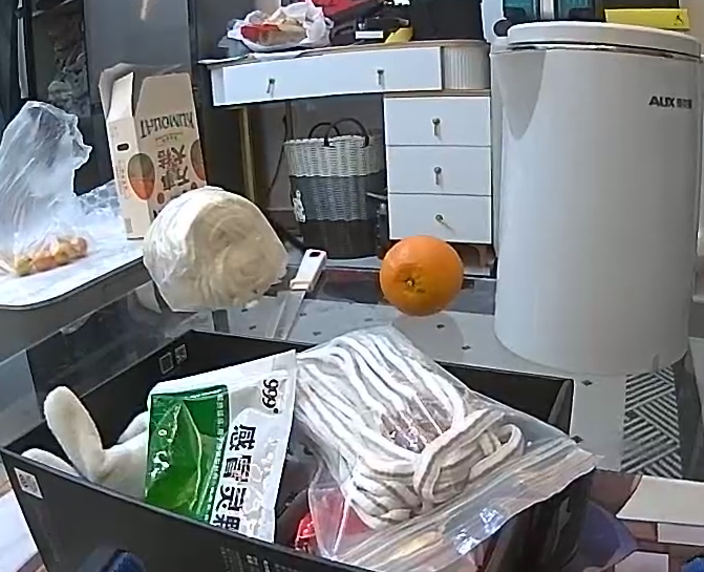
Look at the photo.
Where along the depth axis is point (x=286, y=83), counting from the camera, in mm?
2091 mm

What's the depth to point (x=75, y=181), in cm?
127 cm

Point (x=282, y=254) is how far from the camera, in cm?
60 cm

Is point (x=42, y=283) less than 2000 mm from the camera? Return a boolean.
True

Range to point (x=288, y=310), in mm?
533 mm

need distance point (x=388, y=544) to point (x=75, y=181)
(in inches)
51 in

